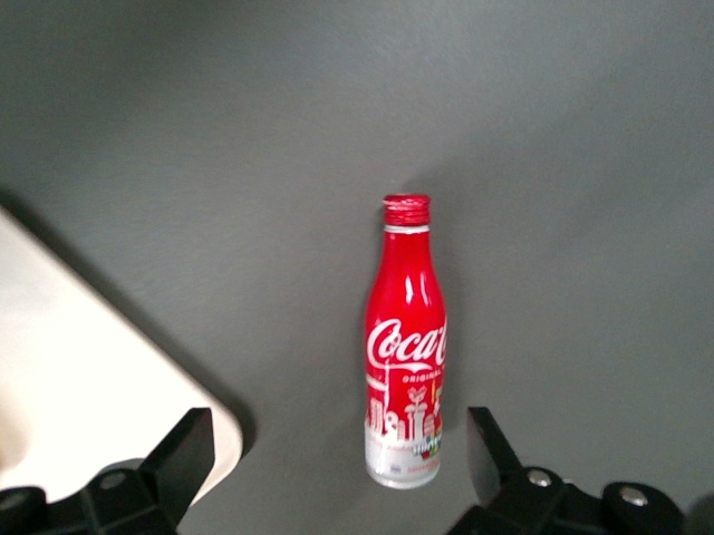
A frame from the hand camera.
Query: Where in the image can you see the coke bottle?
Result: [404, 357]
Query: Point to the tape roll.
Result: This image doesn't seem to have a tape roll in it.
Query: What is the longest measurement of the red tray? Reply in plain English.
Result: This photo doesn't show any red tray.
